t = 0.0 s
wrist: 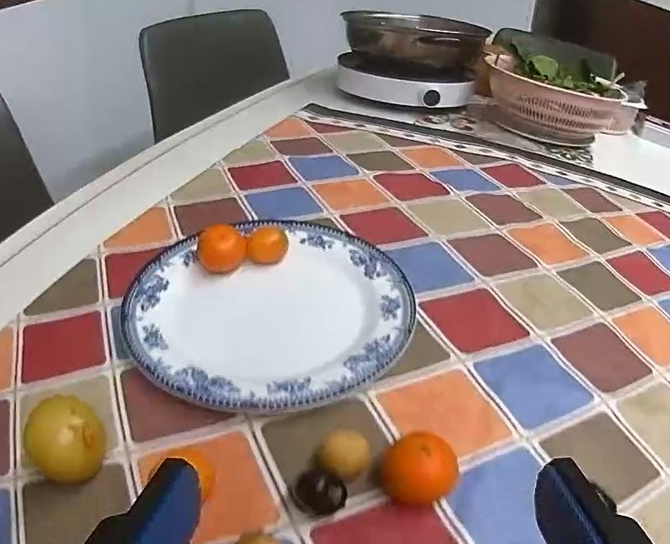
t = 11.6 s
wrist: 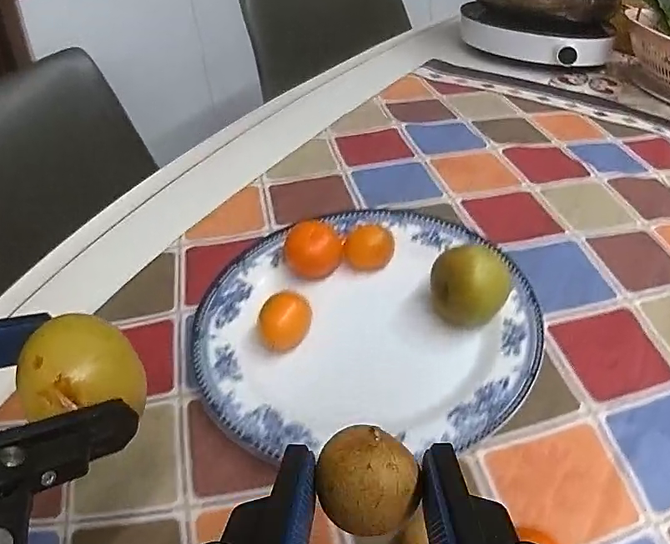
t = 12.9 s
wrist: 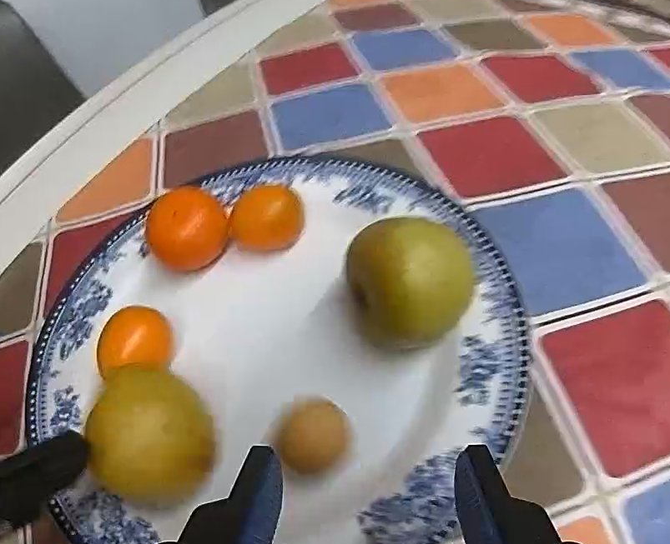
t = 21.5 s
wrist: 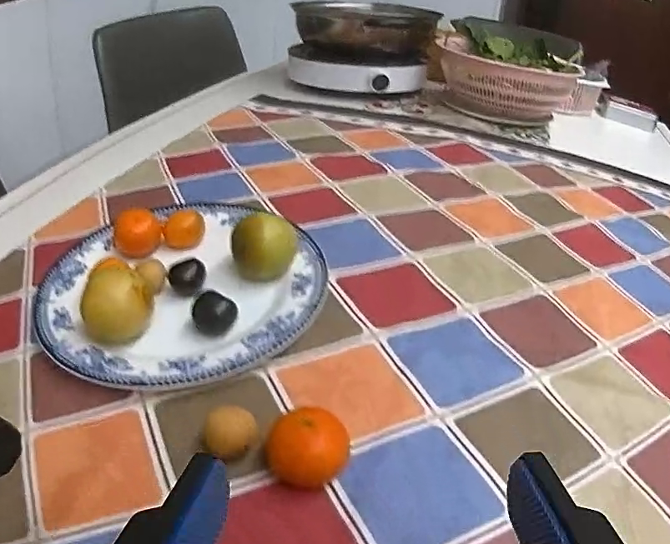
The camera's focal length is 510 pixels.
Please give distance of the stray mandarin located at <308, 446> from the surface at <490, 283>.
0.222 m.
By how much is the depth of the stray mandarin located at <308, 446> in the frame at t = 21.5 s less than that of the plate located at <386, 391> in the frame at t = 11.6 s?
0.056 m.
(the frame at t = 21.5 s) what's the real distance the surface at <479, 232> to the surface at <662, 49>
2.147 m.
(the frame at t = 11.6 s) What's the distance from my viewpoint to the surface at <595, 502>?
0.215 m.
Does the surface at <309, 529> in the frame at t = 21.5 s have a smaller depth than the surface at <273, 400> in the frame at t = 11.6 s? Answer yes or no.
Yes.
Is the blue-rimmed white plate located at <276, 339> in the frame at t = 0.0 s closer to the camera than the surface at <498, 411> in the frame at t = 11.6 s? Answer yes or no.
No.
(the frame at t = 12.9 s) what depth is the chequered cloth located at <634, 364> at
0.178 m.
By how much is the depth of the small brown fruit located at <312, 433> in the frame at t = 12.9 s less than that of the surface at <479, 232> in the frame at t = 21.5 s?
0.293 m.
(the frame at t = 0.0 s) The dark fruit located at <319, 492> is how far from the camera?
0.236 m.
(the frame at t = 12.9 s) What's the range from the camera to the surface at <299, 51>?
0.388 m.
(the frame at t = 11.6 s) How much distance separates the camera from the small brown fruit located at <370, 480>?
0.110 m.
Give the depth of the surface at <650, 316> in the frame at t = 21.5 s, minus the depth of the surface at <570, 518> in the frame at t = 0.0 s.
0.280 m.
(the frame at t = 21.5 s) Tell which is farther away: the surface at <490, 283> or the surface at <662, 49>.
The surface at <662, 49>.
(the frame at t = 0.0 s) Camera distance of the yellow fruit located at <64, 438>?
0.230 m.
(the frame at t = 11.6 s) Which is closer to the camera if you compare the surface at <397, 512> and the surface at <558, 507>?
The surface at <397, 512>.
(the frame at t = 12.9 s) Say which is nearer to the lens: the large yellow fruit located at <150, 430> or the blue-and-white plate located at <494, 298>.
The large yellow fruit.
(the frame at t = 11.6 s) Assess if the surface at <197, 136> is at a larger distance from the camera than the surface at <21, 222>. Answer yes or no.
Yes.
